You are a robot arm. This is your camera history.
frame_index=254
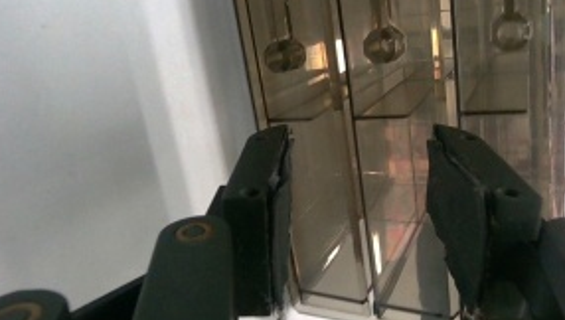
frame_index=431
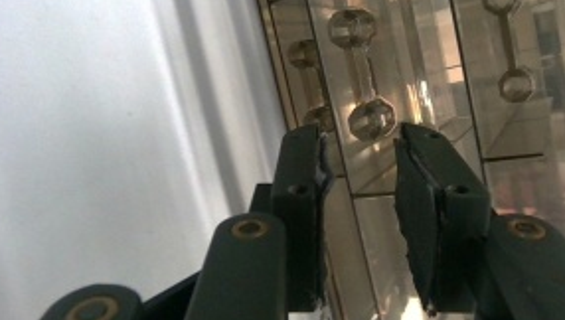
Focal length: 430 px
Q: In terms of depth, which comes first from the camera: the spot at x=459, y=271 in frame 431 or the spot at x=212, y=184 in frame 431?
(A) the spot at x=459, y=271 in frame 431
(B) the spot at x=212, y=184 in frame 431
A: (A)
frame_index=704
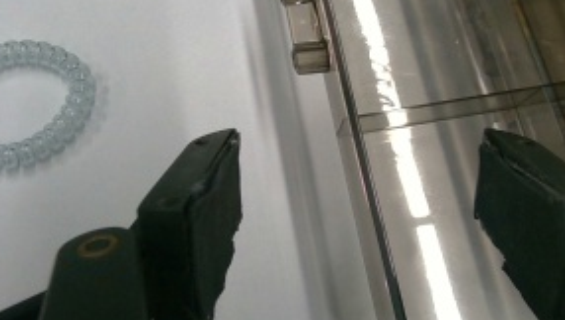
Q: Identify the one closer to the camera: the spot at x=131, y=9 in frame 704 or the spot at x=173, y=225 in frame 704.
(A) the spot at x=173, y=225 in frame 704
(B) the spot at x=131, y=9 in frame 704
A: (A)
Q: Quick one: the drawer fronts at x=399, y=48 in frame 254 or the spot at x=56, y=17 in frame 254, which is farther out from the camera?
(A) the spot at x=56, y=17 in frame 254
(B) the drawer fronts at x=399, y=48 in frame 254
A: (B)
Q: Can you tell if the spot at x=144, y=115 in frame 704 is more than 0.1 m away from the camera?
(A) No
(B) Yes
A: (B)
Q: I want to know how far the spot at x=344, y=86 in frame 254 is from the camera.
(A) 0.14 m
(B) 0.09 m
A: (A)
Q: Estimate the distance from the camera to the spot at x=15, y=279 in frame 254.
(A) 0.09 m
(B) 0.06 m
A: (A)
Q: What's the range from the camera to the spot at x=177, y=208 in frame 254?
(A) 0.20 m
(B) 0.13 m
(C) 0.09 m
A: (B)
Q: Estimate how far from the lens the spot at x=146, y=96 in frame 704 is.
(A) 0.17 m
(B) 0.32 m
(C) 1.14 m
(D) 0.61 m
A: (A)
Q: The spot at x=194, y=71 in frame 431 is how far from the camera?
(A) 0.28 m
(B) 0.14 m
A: (B)
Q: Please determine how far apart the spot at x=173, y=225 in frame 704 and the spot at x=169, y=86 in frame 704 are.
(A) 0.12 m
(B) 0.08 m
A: (A)
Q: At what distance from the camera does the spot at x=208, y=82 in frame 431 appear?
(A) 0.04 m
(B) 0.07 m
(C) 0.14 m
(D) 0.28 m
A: (C)
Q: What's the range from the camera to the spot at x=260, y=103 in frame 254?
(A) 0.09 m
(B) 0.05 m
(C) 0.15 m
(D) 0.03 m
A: (C)
